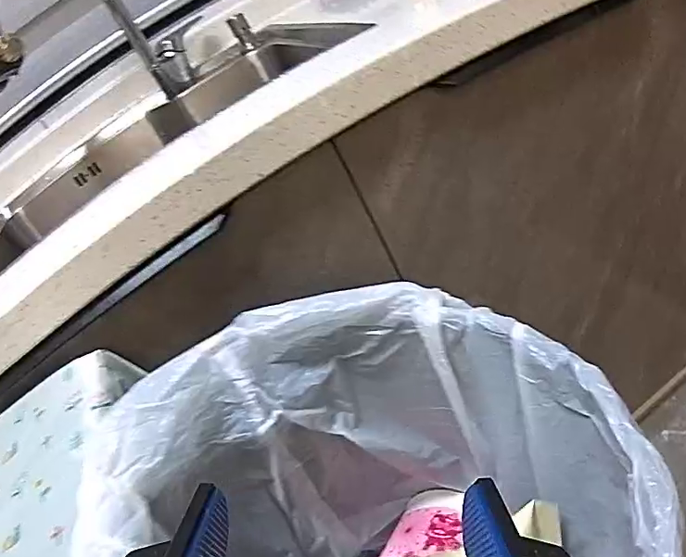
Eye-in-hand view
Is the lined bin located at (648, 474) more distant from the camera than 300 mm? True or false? False
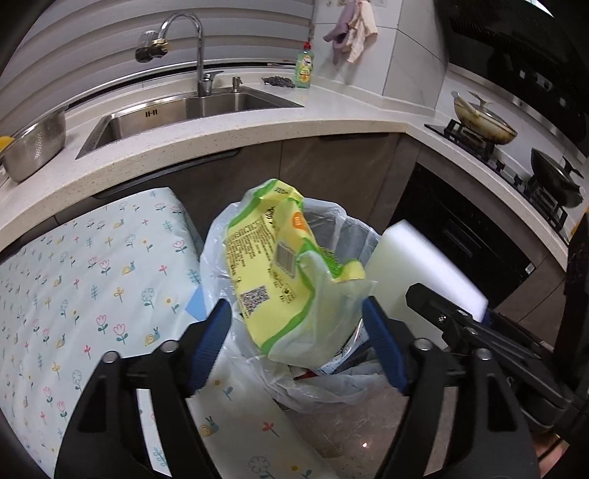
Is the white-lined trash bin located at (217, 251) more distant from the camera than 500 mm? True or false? False
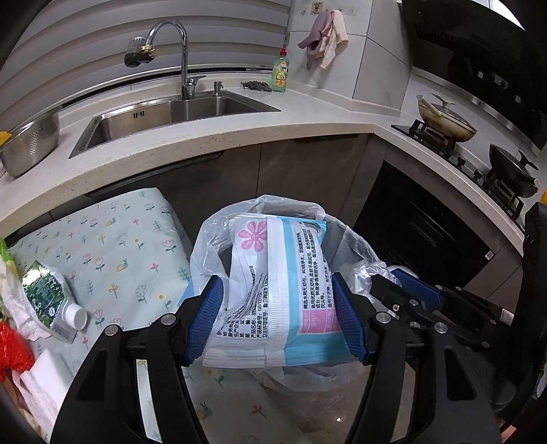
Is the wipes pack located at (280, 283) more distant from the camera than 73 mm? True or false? True
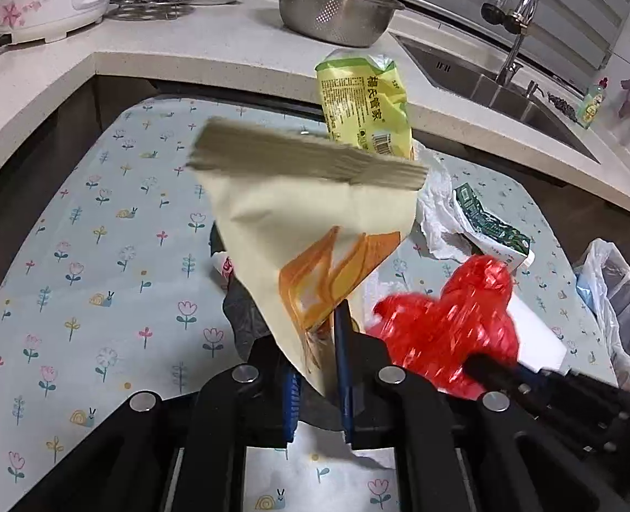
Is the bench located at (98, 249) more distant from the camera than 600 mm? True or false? False
